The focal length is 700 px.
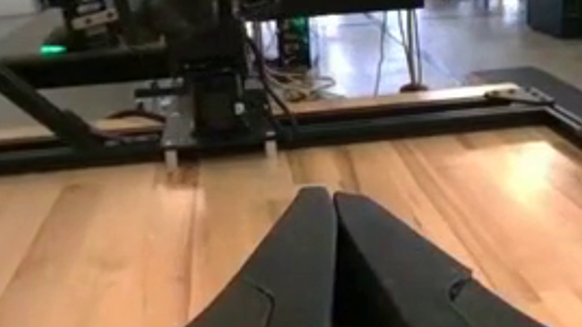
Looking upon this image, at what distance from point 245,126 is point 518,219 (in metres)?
0.311

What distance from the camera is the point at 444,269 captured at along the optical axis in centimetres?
8.0

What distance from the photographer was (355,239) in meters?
0.089

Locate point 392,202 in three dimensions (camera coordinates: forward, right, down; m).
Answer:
(0.630, 0.089, 0.033)

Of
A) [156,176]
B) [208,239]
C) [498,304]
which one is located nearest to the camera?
[498,304]

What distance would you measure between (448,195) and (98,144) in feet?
1.214

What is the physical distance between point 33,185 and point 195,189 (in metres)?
0.172

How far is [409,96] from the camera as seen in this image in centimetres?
88.1

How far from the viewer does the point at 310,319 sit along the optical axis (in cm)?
6.8

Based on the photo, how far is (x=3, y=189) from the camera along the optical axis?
0.701 meters

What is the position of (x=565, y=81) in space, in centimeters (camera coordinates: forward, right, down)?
(367.0, 142.7, -43.2)

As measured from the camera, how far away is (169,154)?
2.421 feet

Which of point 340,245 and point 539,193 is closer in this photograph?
point 340,245

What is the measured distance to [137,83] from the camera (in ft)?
3.511

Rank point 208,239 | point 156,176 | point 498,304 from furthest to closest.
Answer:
1. point 156,176
2. point 208,239
3. point 498,304

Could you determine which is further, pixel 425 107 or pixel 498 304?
pixel 425 107

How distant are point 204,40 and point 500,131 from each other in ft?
1.121

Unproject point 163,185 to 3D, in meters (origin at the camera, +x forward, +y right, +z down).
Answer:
(0.693, -0.126, 0.020)

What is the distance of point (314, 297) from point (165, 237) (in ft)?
1.738

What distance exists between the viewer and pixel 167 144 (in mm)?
746

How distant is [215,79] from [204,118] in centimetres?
4.6

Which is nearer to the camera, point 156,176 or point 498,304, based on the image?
point 498,304

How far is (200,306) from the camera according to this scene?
49.3cm
